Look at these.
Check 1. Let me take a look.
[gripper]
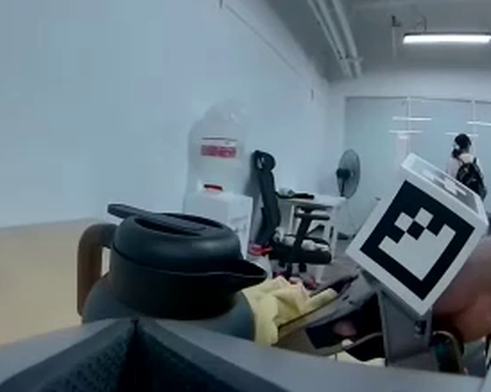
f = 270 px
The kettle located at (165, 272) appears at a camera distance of 0.16 m.
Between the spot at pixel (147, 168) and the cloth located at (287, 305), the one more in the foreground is the cloth located at (287, 305).
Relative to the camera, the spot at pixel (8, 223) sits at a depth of 0.69 m.
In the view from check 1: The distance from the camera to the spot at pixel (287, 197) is 2.78 m.
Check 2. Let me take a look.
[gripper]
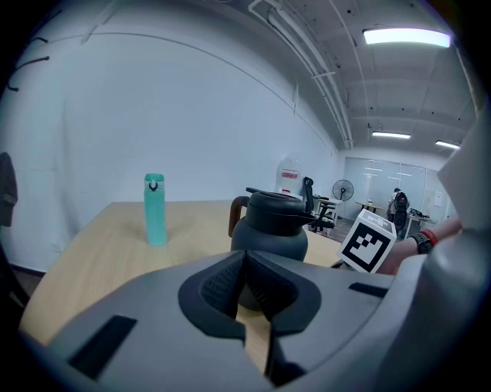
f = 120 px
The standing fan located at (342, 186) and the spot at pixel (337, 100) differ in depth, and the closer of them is the spot at pixel (337, 100).
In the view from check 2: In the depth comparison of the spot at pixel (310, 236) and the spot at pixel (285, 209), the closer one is the spot at pixel (285, 209).
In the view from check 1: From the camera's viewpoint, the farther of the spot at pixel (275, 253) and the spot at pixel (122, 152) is the spot at pixel (275, 253).
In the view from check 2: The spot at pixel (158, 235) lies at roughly 0.32 m from the camera.
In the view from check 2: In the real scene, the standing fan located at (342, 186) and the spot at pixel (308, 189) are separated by 3.14 m, point to point.
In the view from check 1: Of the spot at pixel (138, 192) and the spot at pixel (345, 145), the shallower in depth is the spot at pixel (138, 192).
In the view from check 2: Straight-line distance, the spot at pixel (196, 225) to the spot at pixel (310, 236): 0.56 m.
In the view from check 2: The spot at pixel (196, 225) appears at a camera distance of 0.51 m.
